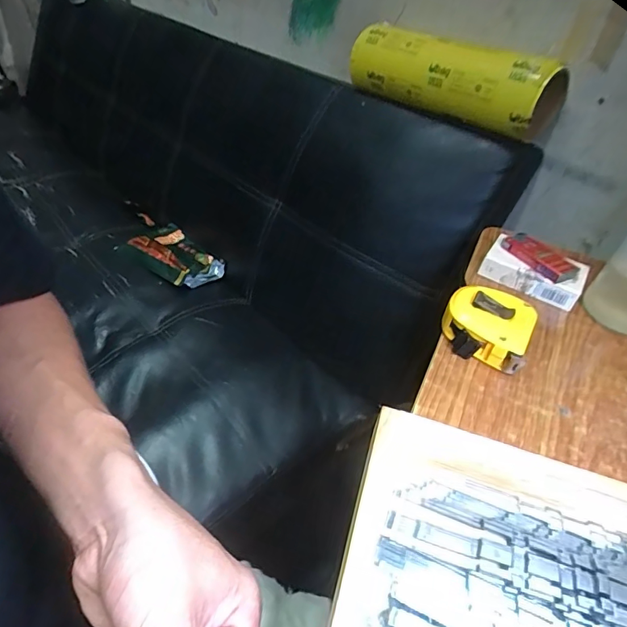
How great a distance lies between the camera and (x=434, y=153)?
0.736 meters

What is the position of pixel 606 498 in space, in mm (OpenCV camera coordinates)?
(166, 106, 268)

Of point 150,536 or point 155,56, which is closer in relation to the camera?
point 150,536

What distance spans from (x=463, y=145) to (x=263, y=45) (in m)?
0.644

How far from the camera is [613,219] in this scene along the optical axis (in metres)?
0.653

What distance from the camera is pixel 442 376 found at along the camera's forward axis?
35.9cm

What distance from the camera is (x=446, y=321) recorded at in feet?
1.265

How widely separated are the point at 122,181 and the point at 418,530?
1.405m

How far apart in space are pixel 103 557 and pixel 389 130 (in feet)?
2.550

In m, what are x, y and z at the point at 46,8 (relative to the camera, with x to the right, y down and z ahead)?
(-0.992, -1.131, 1.622)

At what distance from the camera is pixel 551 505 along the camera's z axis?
0.282 metres

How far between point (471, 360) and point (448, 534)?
0.152 meters

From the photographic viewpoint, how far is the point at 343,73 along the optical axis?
34.82 inches

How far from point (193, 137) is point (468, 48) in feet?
2.408

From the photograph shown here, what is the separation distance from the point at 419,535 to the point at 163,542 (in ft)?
0.456

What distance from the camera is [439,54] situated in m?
0.660

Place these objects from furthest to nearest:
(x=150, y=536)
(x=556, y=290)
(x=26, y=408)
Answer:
(x=556, y=290), (x=26, y=408), (x=150, y=536)

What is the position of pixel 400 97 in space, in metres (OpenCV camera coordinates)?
(0.143, -0.361, 0.764)

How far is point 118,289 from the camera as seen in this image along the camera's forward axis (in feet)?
2.970

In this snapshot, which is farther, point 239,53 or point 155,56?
point 155,56

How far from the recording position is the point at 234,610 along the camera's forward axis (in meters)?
0.237

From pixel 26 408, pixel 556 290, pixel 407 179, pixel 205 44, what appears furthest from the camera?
pixel 205 44

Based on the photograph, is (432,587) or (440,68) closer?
(432,587)
